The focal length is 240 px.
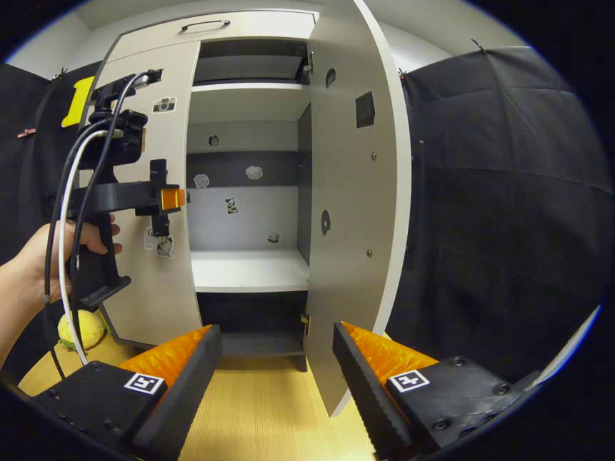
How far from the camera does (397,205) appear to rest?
0.168m

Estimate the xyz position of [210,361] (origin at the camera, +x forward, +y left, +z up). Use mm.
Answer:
(109, 56, -92)

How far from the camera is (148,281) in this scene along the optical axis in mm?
320

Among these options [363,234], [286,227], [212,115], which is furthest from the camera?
[286,227]

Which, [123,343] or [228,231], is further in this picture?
[228,231]

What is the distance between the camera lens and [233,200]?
0.639 meters

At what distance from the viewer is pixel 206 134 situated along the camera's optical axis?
0.565 metres

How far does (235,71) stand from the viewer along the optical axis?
50.0 centimetres

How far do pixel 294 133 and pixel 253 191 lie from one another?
237mm

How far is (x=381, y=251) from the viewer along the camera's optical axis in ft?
0.628

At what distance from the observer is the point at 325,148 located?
32.8cm

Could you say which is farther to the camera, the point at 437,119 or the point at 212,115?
the point at 437,119

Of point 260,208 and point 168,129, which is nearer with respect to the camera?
point 168,129

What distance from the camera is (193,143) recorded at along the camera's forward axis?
561mm

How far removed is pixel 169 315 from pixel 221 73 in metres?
0.754

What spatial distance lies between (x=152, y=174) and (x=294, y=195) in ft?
1.471

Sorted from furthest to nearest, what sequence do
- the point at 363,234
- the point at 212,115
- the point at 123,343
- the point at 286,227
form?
the point at 286,227, the point at 212,115, the point at 123,343, the point at 363,234

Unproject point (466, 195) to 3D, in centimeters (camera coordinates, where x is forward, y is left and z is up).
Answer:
(73.0, -63.1, 14.6)

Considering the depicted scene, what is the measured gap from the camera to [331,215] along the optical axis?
1.046 ft

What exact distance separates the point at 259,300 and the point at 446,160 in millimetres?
951

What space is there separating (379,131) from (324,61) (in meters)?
0.230

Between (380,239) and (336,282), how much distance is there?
0.431ft

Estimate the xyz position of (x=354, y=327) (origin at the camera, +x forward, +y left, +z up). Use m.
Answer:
(0.141, -0.034, -0.075)
